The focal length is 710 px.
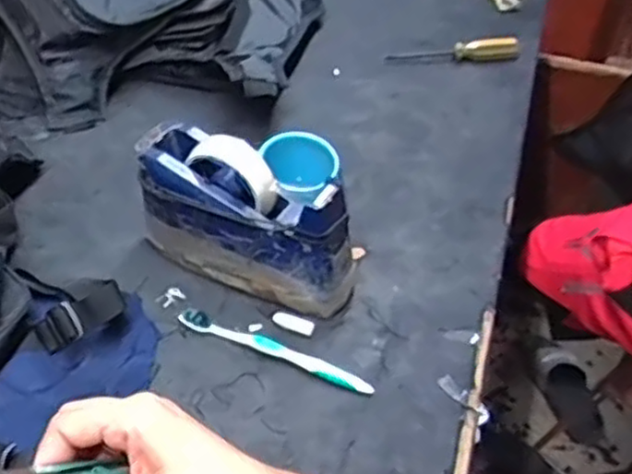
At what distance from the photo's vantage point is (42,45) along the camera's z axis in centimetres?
80.9

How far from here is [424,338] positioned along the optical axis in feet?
2.072

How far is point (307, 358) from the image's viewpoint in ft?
1.950

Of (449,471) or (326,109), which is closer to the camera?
(449,471)

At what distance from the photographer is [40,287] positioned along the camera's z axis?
0.620m

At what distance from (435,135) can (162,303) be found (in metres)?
0.389

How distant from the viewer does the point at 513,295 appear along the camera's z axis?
163.7 centimetres

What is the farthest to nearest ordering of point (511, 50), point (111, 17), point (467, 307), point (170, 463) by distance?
point (511, 50) → point (111, 17) → point (467, 307) → point (170, 463)

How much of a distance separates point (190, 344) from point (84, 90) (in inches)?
14.96

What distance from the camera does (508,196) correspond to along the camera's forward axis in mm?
774

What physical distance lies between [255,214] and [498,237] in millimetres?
259

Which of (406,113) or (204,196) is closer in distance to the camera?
(204,196)

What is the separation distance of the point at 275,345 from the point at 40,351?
0.197 metres

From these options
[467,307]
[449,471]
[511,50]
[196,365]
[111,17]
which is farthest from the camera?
[511,50]

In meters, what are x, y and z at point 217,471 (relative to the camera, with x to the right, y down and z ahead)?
(-0.045, 0.108, 0.321)

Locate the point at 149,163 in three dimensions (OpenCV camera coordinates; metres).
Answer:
(-0.147, -0.064, 0.626)

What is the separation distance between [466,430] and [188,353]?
0.239m

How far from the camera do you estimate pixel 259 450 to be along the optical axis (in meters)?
0.545

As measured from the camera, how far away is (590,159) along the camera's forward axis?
3.897 feet

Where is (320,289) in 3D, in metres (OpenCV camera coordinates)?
(0.004, 0.046, 0.618)

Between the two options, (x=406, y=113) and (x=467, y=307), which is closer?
(x=467, y=307)

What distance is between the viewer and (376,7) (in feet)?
3.407

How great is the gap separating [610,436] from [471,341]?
3.922 feet
